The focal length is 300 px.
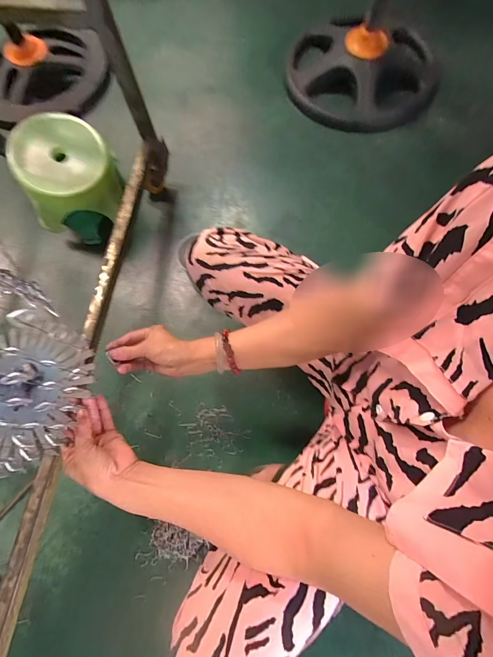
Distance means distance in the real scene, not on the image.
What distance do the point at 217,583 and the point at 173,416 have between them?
0.423 metres

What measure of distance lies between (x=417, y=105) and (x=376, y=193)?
0.289 meters

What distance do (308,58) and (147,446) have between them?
52.99 inches

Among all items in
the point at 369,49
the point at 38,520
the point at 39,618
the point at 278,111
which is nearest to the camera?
the point at 38,520

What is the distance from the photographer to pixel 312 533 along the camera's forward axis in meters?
0.283

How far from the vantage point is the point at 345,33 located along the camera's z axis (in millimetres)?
1003

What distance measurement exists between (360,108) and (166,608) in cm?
146.1

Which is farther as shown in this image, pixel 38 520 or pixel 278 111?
pixel 278 111

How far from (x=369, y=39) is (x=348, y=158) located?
424 millimetres

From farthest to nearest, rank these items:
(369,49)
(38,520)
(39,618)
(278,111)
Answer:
(369,49)
(278,111)
(39,618)
(38,520)

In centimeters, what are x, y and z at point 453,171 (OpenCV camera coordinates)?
(73.7, -55.7, 107.2)

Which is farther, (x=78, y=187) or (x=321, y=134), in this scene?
(x=321, y=134)

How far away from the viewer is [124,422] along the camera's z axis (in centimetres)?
72.1

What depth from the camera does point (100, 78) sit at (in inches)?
38.83

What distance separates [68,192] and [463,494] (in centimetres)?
87.2

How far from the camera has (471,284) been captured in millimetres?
233

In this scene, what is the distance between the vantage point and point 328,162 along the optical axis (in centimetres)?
100.8

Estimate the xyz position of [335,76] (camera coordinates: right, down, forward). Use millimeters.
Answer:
(298, -842, 1004)

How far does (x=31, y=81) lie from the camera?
98.2 cm

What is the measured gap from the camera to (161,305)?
0.812 meters

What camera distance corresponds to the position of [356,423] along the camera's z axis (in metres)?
0.444

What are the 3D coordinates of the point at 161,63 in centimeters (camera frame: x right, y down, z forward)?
(-28.2, -88.5, 100.4)

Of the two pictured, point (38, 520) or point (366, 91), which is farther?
point (366, 91)
